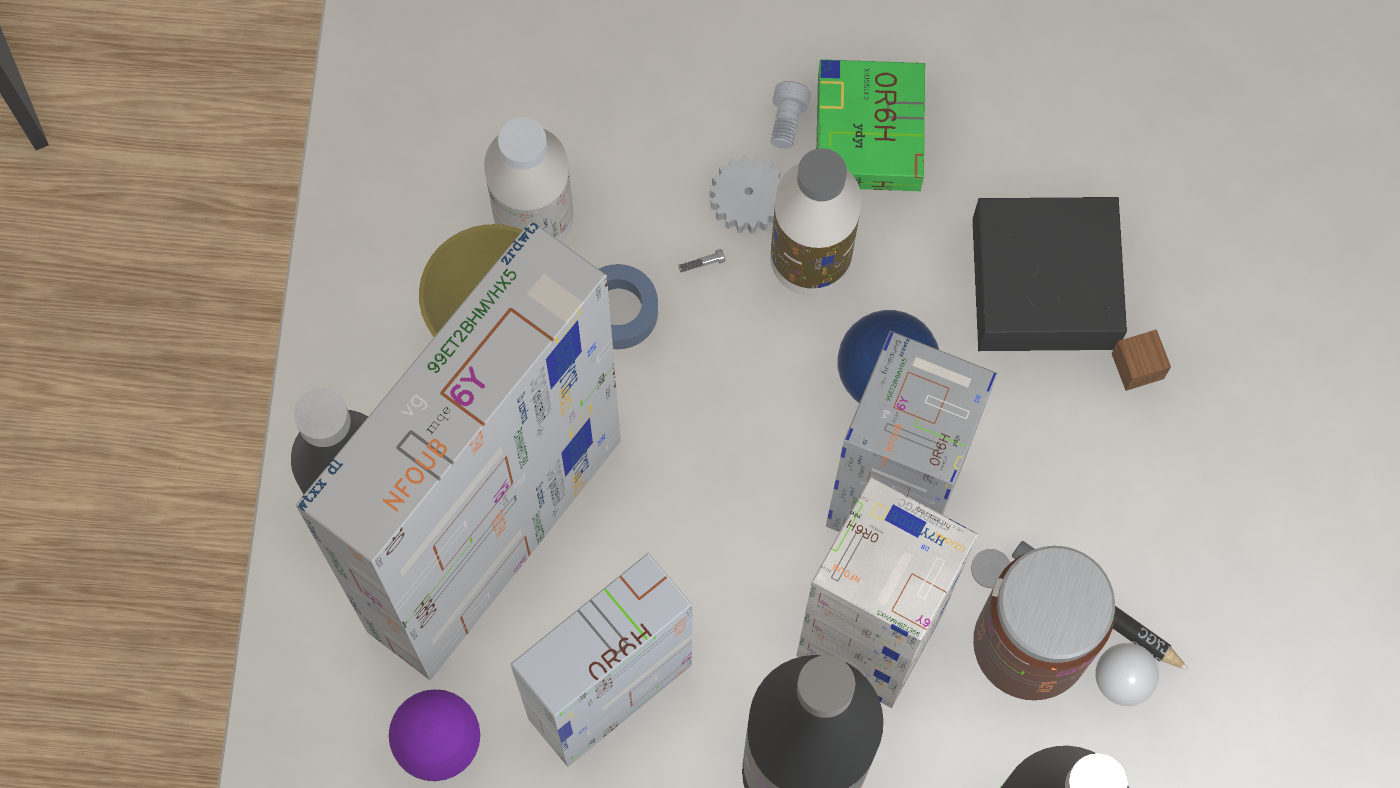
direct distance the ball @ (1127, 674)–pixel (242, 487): 1.1m
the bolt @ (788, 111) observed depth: 1.8m
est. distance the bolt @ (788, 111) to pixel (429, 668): 0.4m
